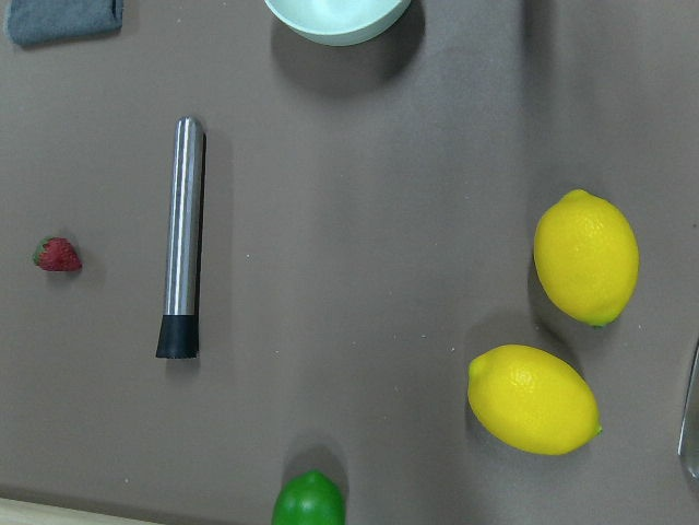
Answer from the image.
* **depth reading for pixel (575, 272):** 0.32 metres.
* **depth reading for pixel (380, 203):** 0.41 metres.
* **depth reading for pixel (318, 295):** 0.41 metres.
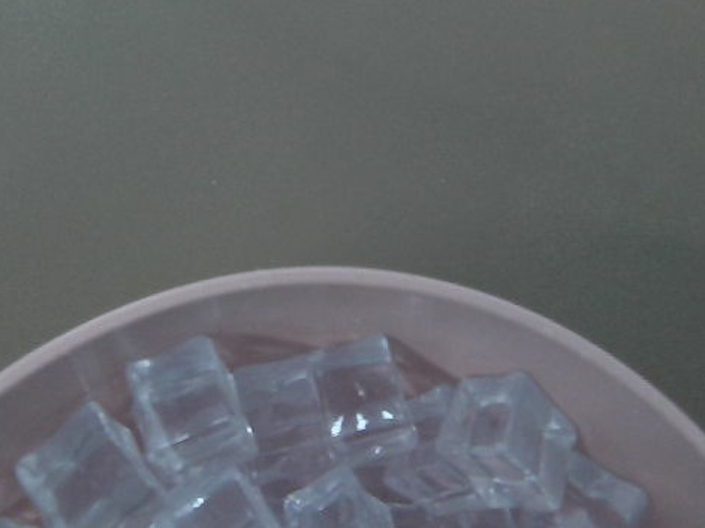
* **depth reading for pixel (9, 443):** 0.16 metres.
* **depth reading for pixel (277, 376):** 0.17 metres.
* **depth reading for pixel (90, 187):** 0.23 metres.
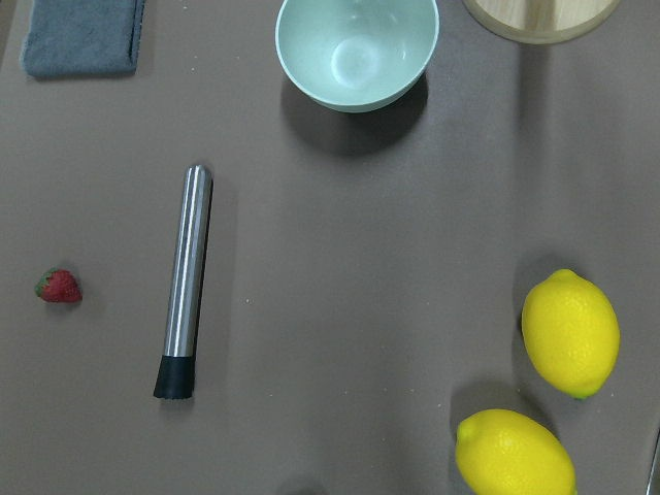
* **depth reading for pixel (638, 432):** 0.37 metres.
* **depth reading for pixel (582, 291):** 0.34 metres.
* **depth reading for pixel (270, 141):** 0.45 metres.
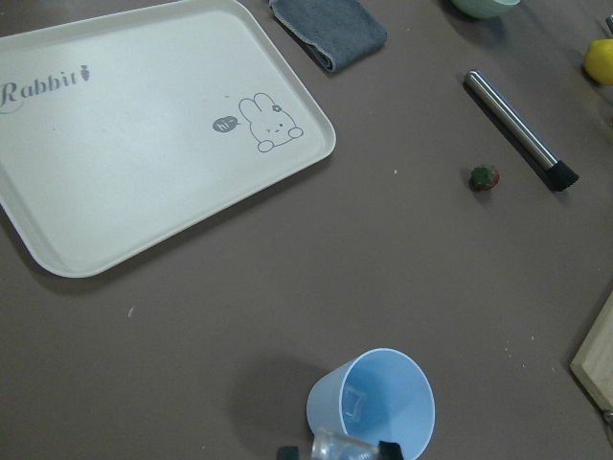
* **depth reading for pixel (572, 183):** 0.60 metres.
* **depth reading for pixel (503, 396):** 0.45 metres.
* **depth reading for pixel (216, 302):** 0.37 metres.
